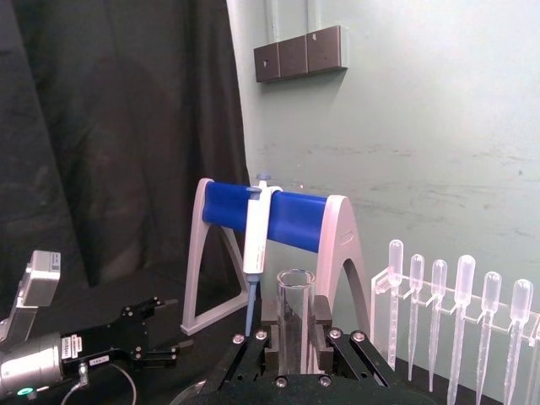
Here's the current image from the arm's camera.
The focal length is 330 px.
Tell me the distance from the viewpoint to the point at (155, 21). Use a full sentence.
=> The point at (155, 21) sits 807 millimeters from the camera.
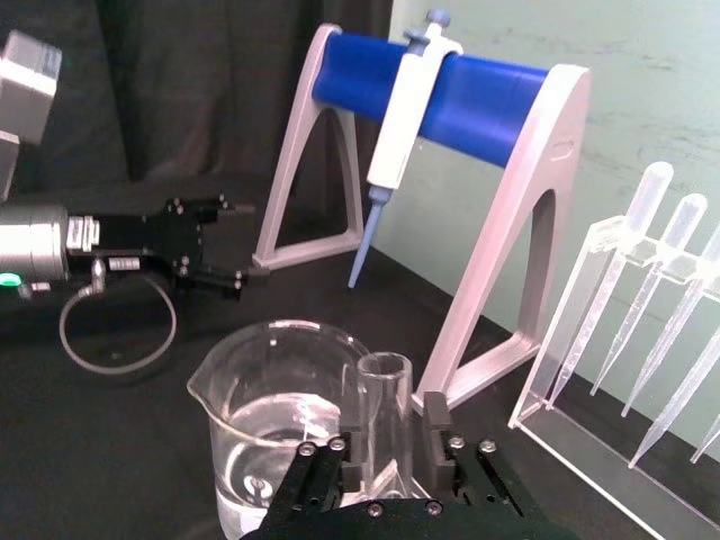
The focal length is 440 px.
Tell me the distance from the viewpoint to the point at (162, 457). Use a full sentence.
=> The point at (162, 457) sits 320 millimeters from the camera.
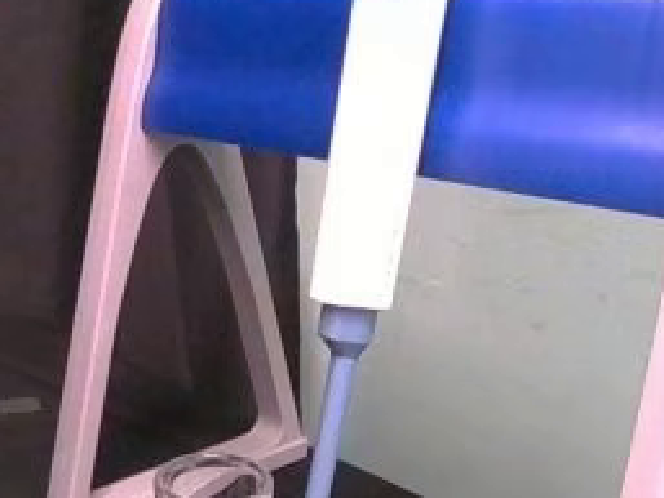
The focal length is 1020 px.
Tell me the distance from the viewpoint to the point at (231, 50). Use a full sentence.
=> The point at (231, 50) sits 434 millimeters from the camera.
